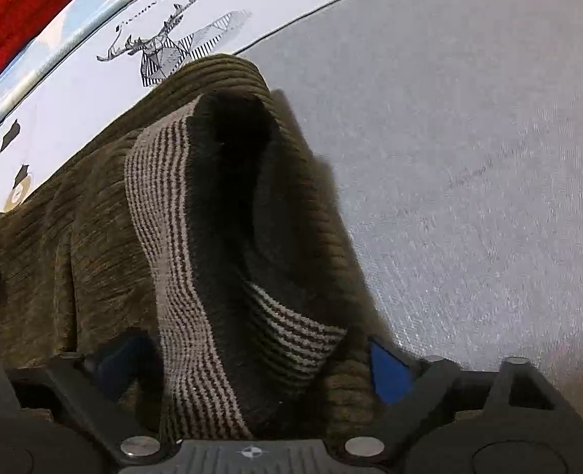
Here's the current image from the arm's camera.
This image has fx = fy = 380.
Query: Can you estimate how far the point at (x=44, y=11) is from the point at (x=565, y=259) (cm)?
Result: 100.3 cm
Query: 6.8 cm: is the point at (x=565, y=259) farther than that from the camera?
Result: yes
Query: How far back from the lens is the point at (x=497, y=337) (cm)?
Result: 14.1 cm
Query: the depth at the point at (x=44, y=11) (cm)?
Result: 63.2 cm
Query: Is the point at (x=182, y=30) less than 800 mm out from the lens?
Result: yes
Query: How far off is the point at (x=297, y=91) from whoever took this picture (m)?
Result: 0.243 m
